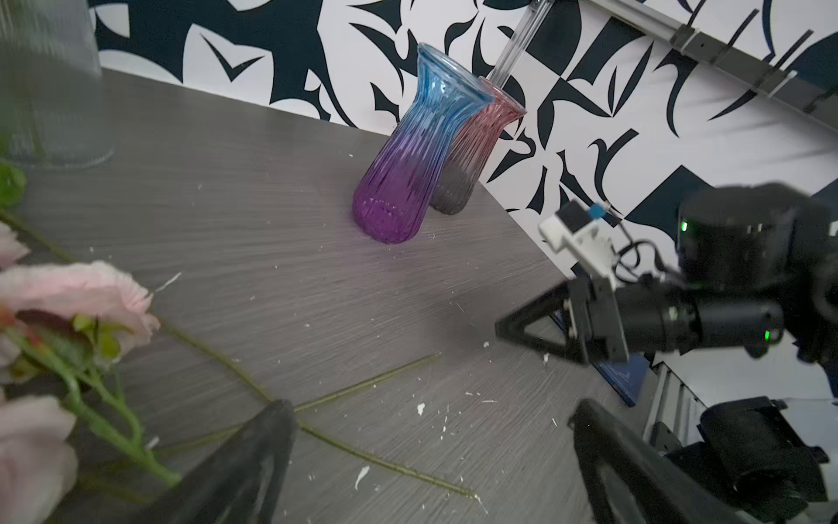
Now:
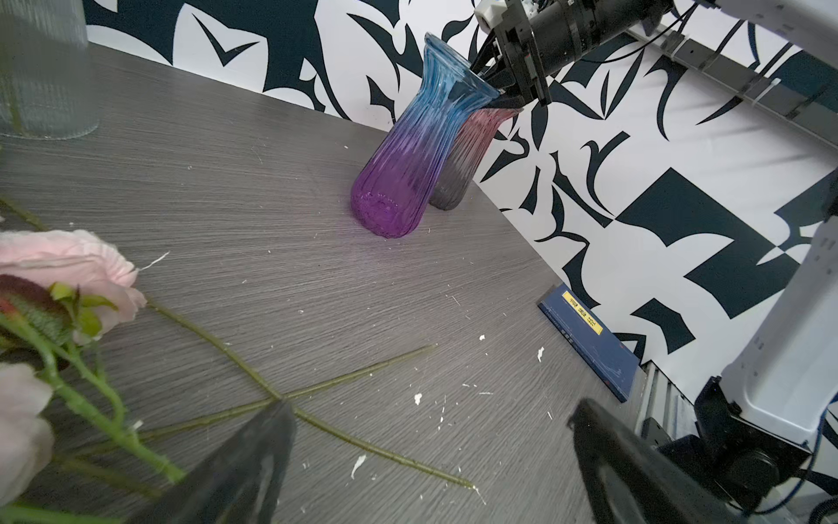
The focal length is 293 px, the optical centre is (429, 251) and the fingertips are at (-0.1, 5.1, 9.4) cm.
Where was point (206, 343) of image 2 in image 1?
[216, 361]
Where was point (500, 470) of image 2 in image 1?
[503, 479]
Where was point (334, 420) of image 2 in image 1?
[338, 433]
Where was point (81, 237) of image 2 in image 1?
[98, 269]
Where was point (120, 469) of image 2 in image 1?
[138, 485]
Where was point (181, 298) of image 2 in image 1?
[193, 318]
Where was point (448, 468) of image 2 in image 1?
[450, 478]
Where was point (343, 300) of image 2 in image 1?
[348, 312]
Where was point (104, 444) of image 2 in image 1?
[123, 462]
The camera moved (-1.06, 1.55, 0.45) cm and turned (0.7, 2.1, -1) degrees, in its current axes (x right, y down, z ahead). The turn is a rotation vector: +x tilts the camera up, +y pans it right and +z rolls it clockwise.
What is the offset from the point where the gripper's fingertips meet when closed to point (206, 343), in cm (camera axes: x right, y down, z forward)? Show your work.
Same point in image 1: (216, 361)
Lens distortion: small, but non-square pixels can throw off triangulation
Estimated depth ≈ 21.1 cm
Right of the camera ≈ -16.1 cm
Down from the camera ≈ 6.3 cm
From the fingertips = (right, down, depth) - fingertips = (-16.1, 6.3, 21.1) - (-0.1, 5.1, 9.4) = (-16.0, 1.2, 11.7) cm
Between the fingers? no
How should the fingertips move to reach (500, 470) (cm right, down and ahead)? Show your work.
Same point in image 1: (503, 479)
Lens distortion: small, but non-square pixels can throw off triangulation
Estimated depth ≈ 27.2 cm
Right of the camera ≈ 6.6 cm
Down from the camera ≈ 19.1 cm
From the fingertips = (right, down, depth) - fingertips = (6.6, 19.1, 27.2) - (-0.1, 5.1, 9.4) = (6.7, 14.0, 17.8) cm
Between the fingers? no
